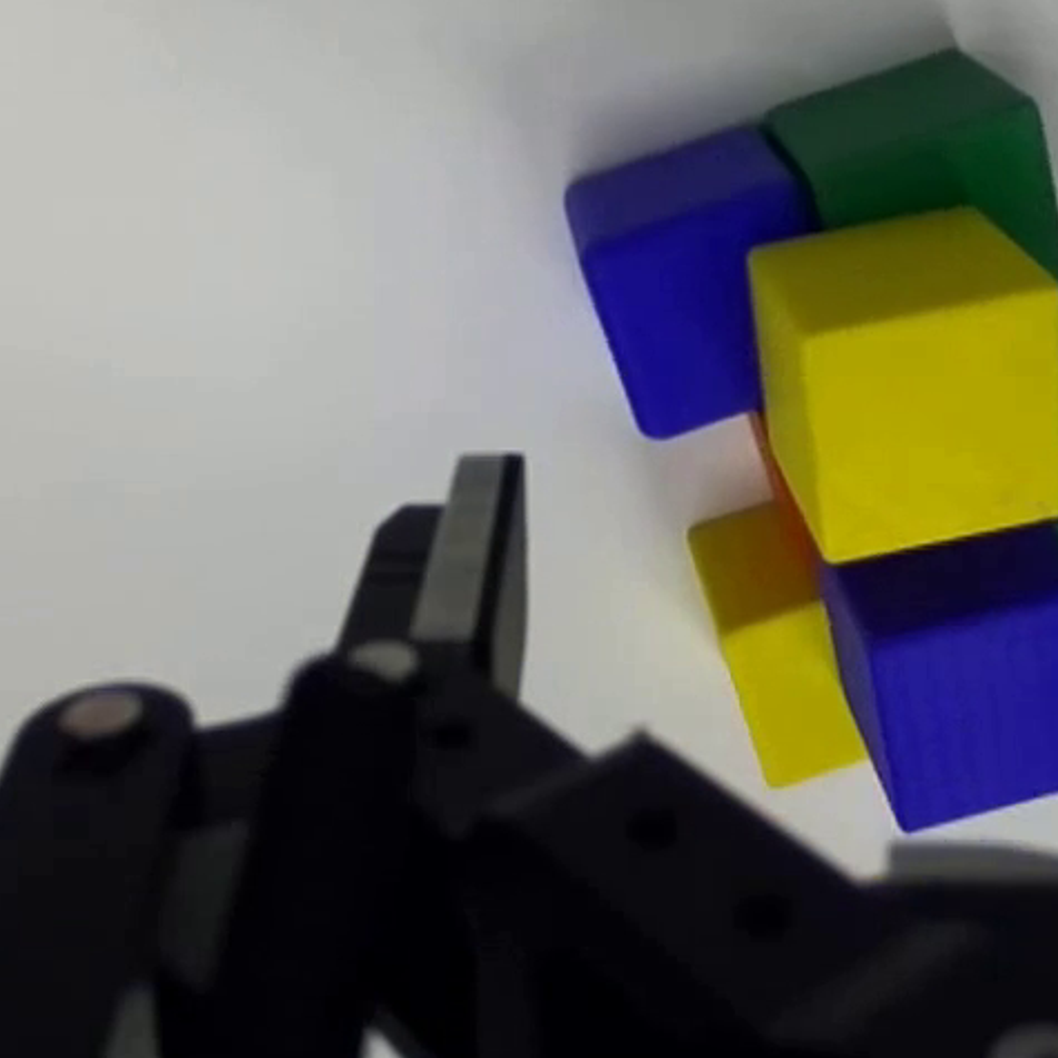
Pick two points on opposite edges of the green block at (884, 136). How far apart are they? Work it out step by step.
Physical size ≈ 6.4 cm
Endpoints: (782, 106), (1054, 186)
Apparent size = sqrt((1054 - 782)^2 + (186 - 106)^2) = 284 px
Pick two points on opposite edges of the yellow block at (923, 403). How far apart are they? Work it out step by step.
Physical size ≈ 6.3 cm
Endpoints: (890, 222), (948, 540)
Apparent size = sqrt((948 - 890)^2 + (540 - 222)^2) = 323 px
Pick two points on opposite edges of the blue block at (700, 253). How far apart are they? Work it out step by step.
Physical size ≈ 6.0 cm
Endpoints: (668, 151), (751, 408)
Apparent size = sqrt((751 - 668)^2 + (408 - 151)^2) = 270 px
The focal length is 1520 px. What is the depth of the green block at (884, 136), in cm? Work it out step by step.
Depth = focal length * physical size / apparent size = 1520 * 6.4 / 284 = 34.3 cm
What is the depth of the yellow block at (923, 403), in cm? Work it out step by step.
Depth = focal length * physical size / apparent size = 1520 * 6.3 / 323 = 29.6 cm
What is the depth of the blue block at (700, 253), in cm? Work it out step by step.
Depth = focal length * physical size / apparent size = 1520 * 6.0 / 270 = 33.8 cm
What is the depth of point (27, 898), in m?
0.088
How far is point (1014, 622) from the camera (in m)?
0.299
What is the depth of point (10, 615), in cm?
38.5
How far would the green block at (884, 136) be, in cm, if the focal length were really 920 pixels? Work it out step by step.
Depth = focal length * physical size / apparent size = 920 * 6.4 / 284 = 20.7 cm
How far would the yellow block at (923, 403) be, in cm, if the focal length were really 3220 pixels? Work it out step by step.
Depth = focal length * physical size / apparent size = 3220 * 6.3 / 323 = 62.8 cm
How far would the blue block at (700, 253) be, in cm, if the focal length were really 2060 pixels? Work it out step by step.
Depth = focal length * physical size / apparent size = 2060 * 6.0 / 270 = 45.8 cm
